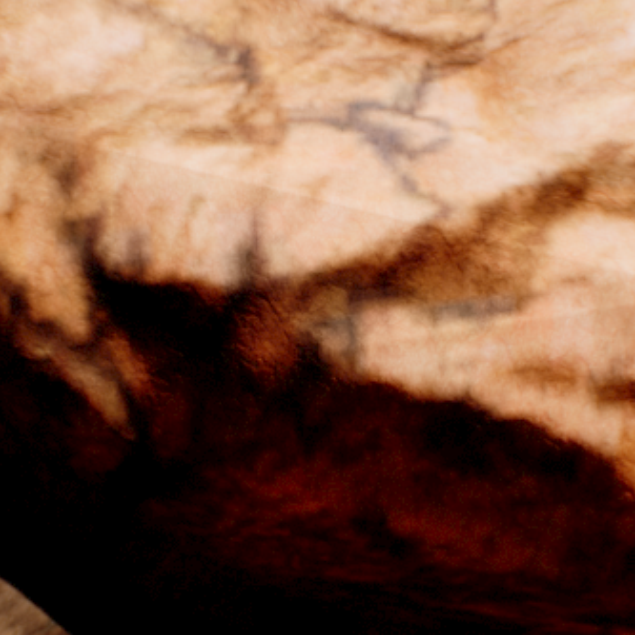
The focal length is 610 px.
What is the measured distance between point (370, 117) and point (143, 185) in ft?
3.96

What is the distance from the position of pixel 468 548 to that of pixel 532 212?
1.57 m

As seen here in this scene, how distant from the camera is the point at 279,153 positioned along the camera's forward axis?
2947 mm

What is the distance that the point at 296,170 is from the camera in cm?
286

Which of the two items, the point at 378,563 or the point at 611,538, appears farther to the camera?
the point at 378,563

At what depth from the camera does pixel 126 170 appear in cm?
288

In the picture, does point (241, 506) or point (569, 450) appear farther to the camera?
point (241, 506)

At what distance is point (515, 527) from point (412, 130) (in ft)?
6.55

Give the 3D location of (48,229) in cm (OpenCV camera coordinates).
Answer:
(-129, -41, 294)

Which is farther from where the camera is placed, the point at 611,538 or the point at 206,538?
the point at 206,538

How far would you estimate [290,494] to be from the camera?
2.90 meters

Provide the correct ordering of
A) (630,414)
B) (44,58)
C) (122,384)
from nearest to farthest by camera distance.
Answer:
(630,414)
(122,384)
(44,58)

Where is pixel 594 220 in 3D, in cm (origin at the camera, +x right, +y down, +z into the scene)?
(123, -42, 278)

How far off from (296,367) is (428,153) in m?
1.23

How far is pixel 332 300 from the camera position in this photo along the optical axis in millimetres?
2751

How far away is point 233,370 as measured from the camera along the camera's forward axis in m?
2.82

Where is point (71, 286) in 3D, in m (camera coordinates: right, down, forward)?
(-1.18, -0.14, 2.93)

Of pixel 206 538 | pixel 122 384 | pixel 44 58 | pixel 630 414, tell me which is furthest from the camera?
pixel 206 538

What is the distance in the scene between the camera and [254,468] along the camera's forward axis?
288cm

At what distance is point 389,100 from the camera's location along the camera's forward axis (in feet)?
11.0

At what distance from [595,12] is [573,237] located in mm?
1893

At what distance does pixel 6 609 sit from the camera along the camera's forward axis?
3.62 meters

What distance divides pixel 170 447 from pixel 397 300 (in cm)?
129
